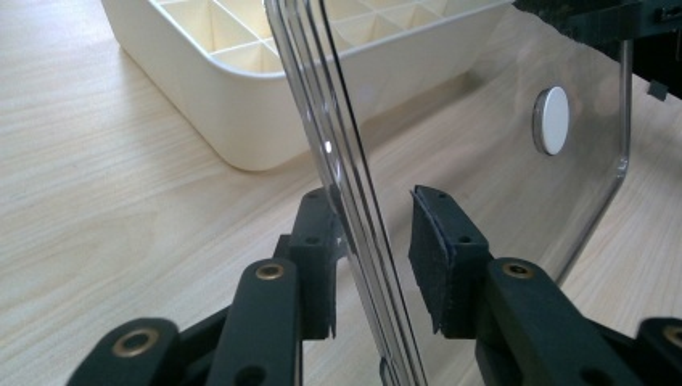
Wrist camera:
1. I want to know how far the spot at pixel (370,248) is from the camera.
The camera is 8.6 cm from the spot at pixel (370,248).
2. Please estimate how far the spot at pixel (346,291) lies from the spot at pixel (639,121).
That's roughly 39.3 cm.
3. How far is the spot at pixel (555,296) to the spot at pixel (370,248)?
4.0 cm
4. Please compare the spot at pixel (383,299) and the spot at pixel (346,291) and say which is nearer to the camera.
The spot at pixel (383,299) is nearer.
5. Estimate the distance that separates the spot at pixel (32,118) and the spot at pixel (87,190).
Estimated: 6.9 cm.
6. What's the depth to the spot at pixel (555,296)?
Maybe 6.1 cm.
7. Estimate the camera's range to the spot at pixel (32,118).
Roughly 21.1 cm.
